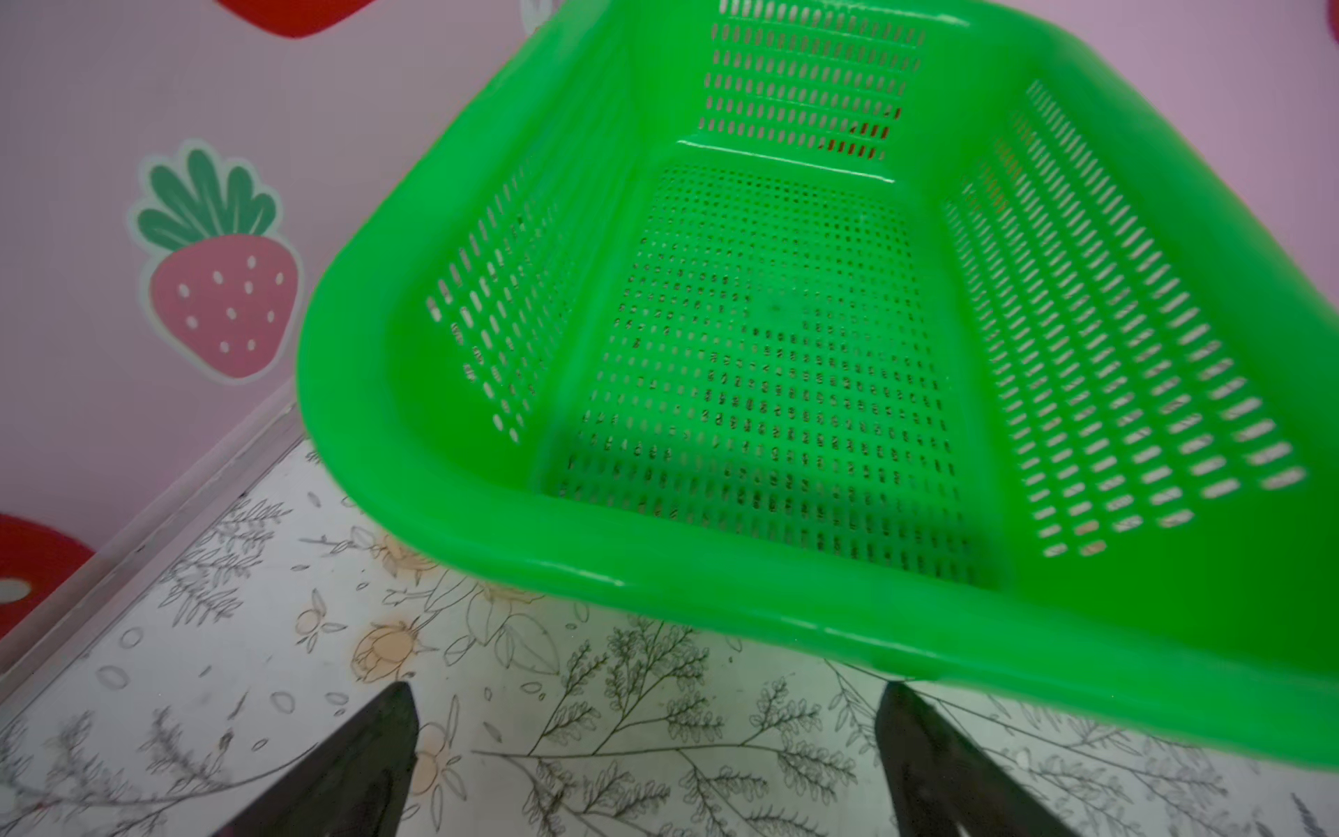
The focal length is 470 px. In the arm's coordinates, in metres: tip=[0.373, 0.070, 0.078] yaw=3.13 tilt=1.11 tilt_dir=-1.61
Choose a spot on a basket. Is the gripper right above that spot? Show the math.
Basket: pixel (811, 338)
Going straight down, the gripper lands at: (642, 737)
Gap right in the picture ≈ 0.088 m
Gap up in the picture ≈ 0.169 m
Picture right, in the arm's axes = (cos(yaw), sin(yaw)) = (cos(3.13), sin(3.13)) = (-1.000, 0.012)
Picture up, in the arm's axes = (-sin(yaw), cos(yaw)) = (-0.012, -1.000)
Move = gap right × picture right + gap up × picture up = 0.088 × (-1.000, 0.012) + 0.169 × (-0.012, -1.000) = (-0.090, -0.168) m
Goal = tip + move = (0.373, 0.070) + (-0.090, -0.168) = (0.283, -0.098) m
Length of the move = √((-0.090)² + (-0.168)²) = 0.191 m
Lined up (within 0.02 m)? 0.191 ≥ 0.02, so no
